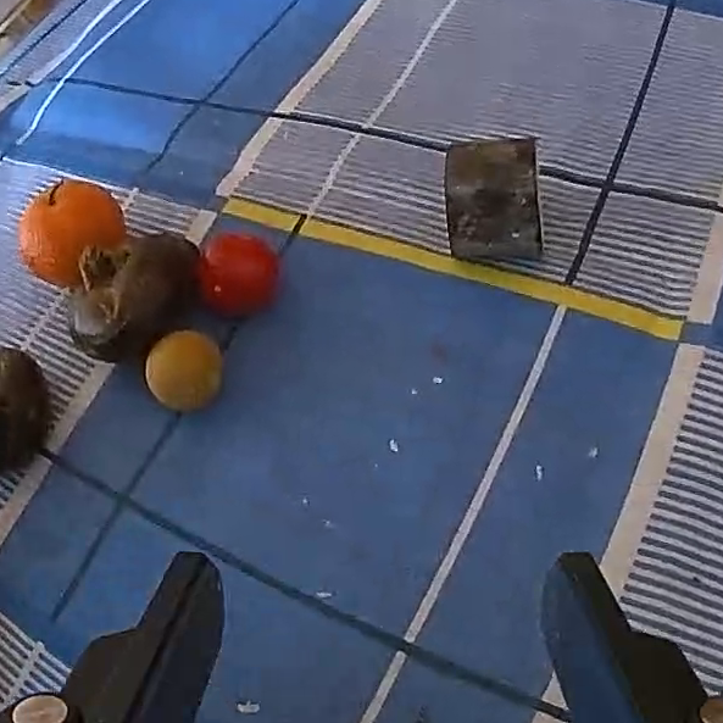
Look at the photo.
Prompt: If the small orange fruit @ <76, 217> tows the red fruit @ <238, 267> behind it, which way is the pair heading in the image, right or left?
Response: left

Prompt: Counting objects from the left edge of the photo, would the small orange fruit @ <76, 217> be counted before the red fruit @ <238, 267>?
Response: yes

